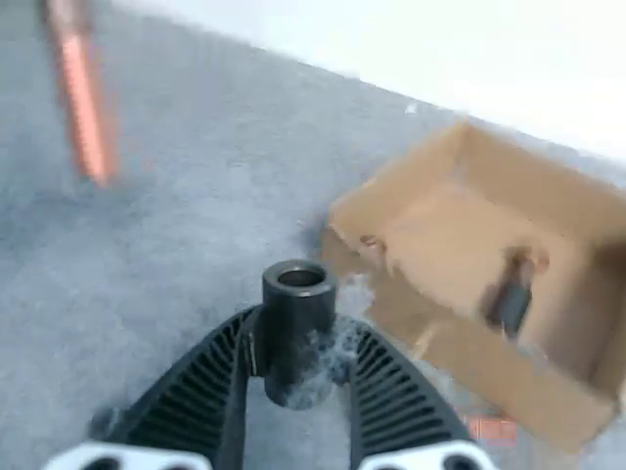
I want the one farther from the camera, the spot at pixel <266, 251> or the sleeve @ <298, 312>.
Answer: The spot at pixel <266, 251>.
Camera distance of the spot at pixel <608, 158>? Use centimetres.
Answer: 40.2 cm.
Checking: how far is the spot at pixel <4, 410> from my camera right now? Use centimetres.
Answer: 19.7 cm.
